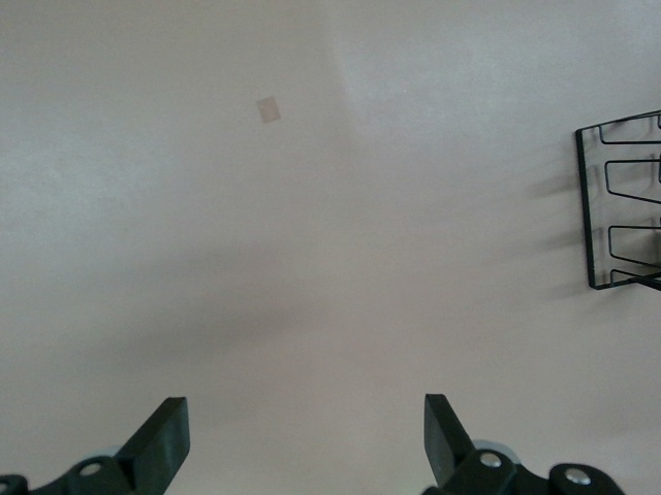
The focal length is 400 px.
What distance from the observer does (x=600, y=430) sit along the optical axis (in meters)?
0.621

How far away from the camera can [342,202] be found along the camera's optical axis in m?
0.540

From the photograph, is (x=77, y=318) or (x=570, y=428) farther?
(x=570, y=428)

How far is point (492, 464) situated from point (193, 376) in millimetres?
564

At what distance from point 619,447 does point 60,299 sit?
0.875 metres

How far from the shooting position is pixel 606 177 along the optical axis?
0.537 metres

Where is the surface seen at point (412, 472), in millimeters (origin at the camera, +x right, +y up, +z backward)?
(125, -351, -631)

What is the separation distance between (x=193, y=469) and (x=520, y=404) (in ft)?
1.697

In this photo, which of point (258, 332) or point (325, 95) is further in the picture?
point (258, 332)

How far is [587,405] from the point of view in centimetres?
61.2

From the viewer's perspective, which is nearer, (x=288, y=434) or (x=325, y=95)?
(x=325, y=95)

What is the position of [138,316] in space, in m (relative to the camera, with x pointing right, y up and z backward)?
(-0.278, -0.092, -0.569)

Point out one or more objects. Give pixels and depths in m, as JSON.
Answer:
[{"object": "cup holder", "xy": [619, 206], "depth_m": 0.547}]

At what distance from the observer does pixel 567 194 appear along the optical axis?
1.782 ft

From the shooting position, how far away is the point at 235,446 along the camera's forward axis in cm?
61.6

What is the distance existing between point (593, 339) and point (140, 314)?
2.173 feet

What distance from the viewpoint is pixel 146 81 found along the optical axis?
1.652ft

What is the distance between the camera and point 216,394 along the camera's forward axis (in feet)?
1.959
